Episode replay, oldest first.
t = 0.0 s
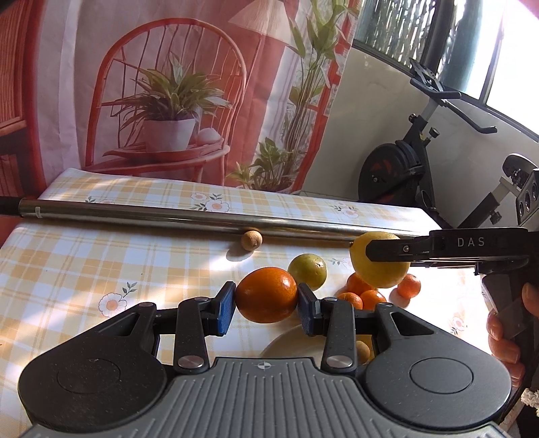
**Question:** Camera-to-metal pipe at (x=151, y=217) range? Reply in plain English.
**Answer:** The estimated depth of the metal pipe at (x=151, y=217) from the camera is 30.5cm.

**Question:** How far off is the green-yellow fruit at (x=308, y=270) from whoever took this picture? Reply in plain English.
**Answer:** The green-yellow fruit at (x=308, y=270) is at a depth of 27.8cm.

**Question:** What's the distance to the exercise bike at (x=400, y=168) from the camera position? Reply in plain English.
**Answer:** The exercise bike at (x=400, y=168) sits 114.4cm from the camera.

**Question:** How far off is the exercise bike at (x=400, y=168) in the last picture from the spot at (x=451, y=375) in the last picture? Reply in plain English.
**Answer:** Between the spot at (x=451, y=375) in the last picture and the exercise bike at (x=400, y=168) in the last picture, the distance is 132.6cm.

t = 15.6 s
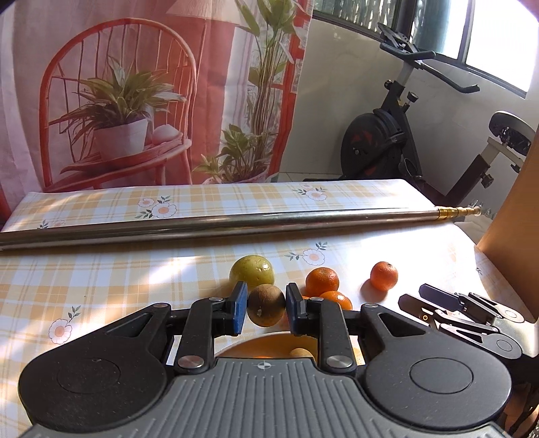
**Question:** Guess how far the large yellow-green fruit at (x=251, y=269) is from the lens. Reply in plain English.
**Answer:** Seen from the camera, the large yellow-green fruit at (x=251, y=269) lies at a depth of 24.4cm.

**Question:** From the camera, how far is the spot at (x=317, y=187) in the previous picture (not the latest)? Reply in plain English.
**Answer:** Looking through the camera, the spot at (x=317, y=187) in the previous picture (not the latest) is about 157.9cm away.

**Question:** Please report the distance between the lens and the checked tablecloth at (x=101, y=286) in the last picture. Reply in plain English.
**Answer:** From the lens, the checked tablecloth at (x=101, y=286) in the last picture is about 23.6cm away.

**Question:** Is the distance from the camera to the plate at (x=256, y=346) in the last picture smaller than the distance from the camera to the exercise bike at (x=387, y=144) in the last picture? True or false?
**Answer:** True

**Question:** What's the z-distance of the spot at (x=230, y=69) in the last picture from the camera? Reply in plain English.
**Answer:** Relative to the camera, the spot at (x=230, y=69) in the last picture sits at a depth of 62.8cm.

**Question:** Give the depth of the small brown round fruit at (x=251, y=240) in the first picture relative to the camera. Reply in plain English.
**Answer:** The z-distance from the camera to the small brown round fruit at (x=251, y=240) in the first picture is 32.1cm.

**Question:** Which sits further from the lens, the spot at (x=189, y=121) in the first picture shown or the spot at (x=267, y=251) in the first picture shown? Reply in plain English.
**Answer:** Looking at the spot at (x=267, y=251) in the first picture shown and the spot at (x=189, y=121) in the first picture shown, the one further back is the spot at (x=189, y=121) in the first picture shown.

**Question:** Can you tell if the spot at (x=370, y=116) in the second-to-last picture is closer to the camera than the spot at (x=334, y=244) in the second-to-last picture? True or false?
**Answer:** False

